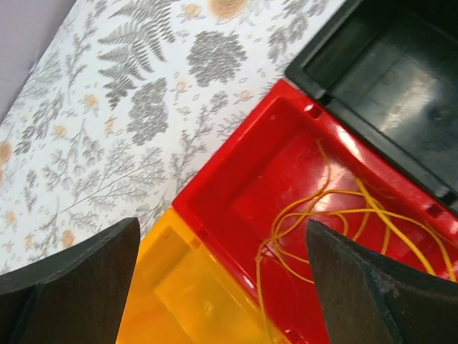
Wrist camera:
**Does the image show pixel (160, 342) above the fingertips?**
No.

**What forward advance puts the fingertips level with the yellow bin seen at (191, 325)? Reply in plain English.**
Projected onto the approach axis, the distance from the fingertips to the yellow bin comes to 0.5 inches.

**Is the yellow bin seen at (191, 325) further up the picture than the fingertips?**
No.

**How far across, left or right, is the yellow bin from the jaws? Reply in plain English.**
The left/right displacement of the yellow bin relative to the tool tip is 1.2 inches to the left.

